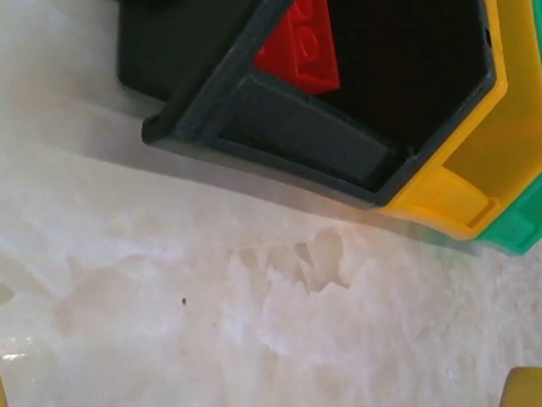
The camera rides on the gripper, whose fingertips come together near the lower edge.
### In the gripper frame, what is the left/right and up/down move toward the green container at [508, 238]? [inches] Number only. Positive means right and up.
[7, -5]

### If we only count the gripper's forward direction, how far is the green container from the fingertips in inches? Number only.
10

